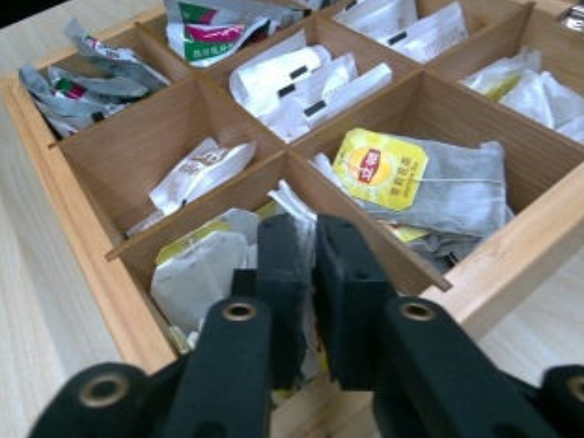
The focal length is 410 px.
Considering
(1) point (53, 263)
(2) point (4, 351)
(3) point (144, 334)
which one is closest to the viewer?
(3) point (144, 334)

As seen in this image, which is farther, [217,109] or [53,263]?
[53,263]

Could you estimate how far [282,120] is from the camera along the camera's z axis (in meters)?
0.166

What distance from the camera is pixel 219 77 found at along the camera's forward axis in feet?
0.618

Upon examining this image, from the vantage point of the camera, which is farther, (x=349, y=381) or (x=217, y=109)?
(x=217, y=109)

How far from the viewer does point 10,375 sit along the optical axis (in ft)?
0.593

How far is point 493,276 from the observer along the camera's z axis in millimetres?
110

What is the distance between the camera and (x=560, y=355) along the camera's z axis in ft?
0.554

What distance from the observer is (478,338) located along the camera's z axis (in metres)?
0.170

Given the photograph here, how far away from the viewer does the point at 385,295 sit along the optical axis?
74 millimetres

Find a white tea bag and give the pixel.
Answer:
(295, 213)

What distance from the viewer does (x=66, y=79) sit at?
7.81 inches

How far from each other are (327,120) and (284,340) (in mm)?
98

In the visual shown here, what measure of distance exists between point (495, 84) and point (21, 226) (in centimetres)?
26.6

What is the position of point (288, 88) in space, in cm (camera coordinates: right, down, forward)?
(-0.2, -5.7, 17.6)

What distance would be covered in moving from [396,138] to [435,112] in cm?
2.7

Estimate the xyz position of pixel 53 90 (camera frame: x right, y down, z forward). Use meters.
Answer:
(-0.116, -0.063, 0.189)

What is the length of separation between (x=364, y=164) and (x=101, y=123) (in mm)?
111
